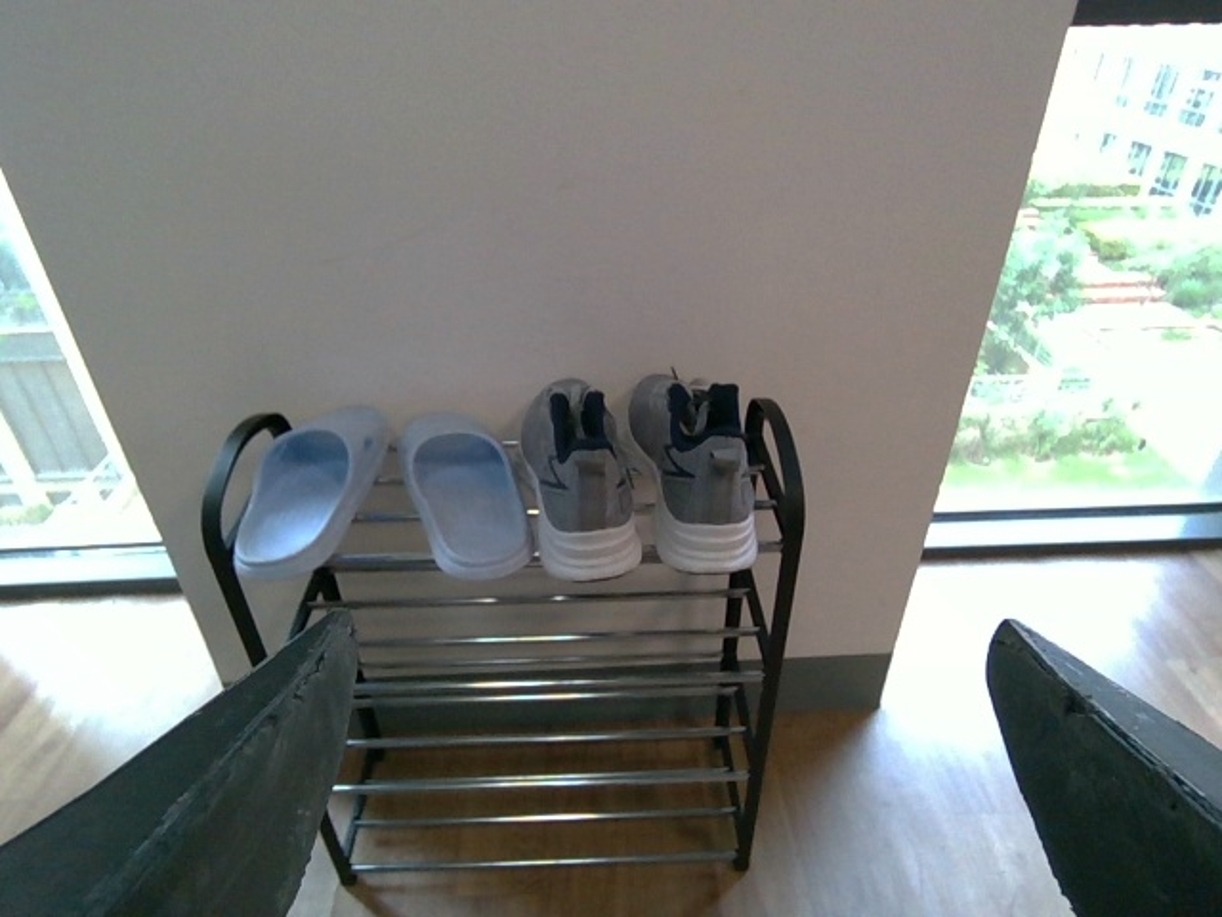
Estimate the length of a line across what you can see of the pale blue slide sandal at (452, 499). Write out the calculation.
Physical size ≈ 7.8 cm
Opposite edges: (419, 511), (514, 478)
Size in the image = √((514 - 419)² + (511 - 478)²) = 101 px
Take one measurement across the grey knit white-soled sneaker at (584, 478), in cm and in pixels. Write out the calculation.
Physical size ≈ 6.6 cm
Opposite edges: (536, 487), (622, 472)
Size in the image = √((622 - 536)² + (487 - 472)²) = 87 px
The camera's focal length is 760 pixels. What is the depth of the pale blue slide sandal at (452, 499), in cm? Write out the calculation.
Depth = focal length × physical size / size in the image = 760 × 7.8 / 101 = 58.7 cm
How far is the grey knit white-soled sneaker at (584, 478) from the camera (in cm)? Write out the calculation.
Depth = focal length × physical size / size in the image = 760 × 6.6 / 87 = 57.7 cm
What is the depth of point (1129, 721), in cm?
7.8
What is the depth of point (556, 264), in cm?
62.0
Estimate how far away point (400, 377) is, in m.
0.67
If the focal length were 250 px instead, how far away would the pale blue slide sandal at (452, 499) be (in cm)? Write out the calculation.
Depth = focal length × physical size / size in the image = 250 × 7.8 / 101 = 19.3 cm
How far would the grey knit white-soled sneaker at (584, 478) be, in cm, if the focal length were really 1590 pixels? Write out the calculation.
Depth = focal length × physical size / size in the image = 1590 × 6.6 / 87 = 120.6 cm
